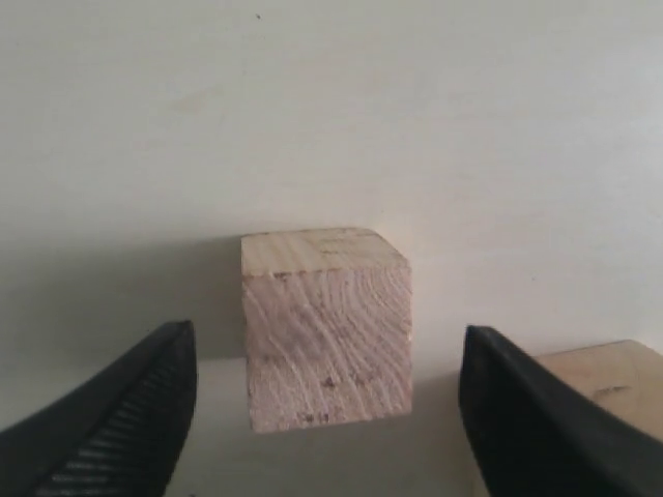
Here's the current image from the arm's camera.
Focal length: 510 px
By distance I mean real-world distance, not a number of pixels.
Input: Between the spot at pixel (93, 229) and the spot at pixel (347, 470), what's the distance? A rough figure will do. Tell me briefly.
Output: 142 millimetres or so.
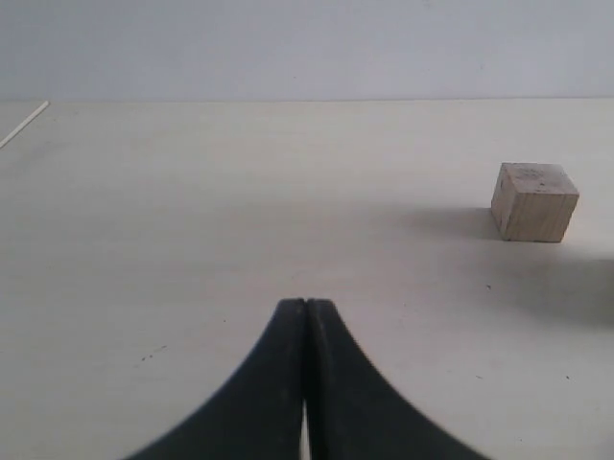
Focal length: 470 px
Input: Between the spot at pixel (355, 82) and the spot at pixel (346, 429), what's the distance? A rough figure will do. Tell me briefly.
Output: 620 millimetres or so.
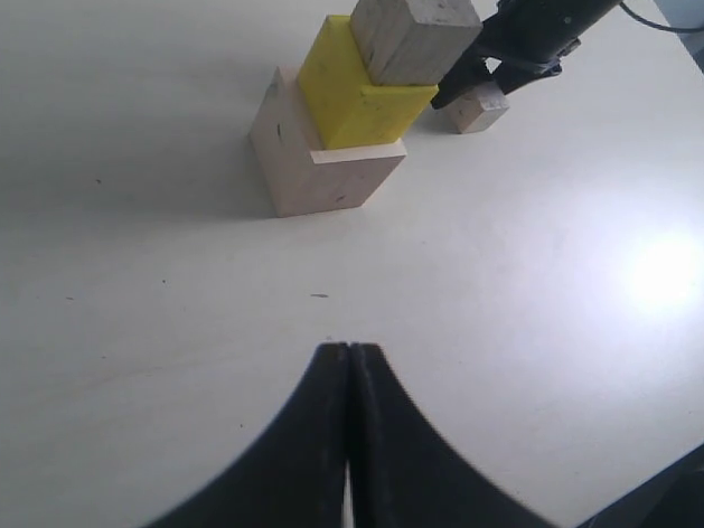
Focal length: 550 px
Input: Between the spot at pixel (85, 34) and the spot at pixel (132, 270), what's the distance? A rough figure will do. Tell me briefly.
Output: 201 millimetres or so.
